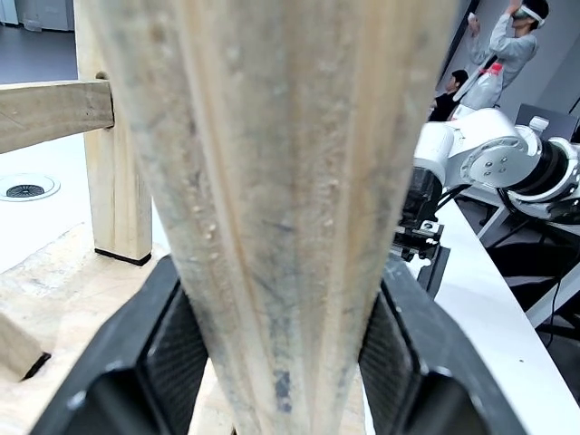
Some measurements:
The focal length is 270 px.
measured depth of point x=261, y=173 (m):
0.070
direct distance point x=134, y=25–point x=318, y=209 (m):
0.058
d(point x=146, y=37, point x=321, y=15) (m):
0.039
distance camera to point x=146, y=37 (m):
0.061
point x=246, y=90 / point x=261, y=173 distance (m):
0.019
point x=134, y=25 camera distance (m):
0.060
